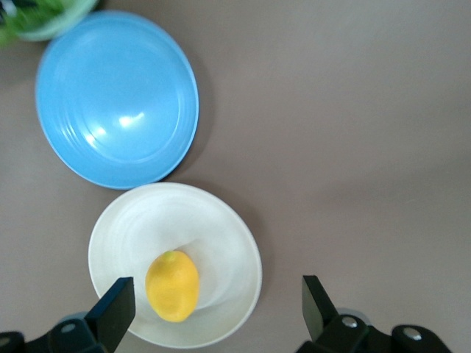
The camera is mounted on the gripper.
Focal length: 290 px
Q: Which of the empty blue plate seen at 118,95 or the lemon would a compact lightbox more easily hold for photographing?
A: the lemon
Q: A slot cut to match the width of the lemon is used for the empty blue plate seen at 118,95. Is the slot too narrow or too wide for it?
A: too narrow
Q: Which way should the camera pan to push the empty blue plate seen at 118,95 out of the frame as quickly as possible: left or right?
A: right
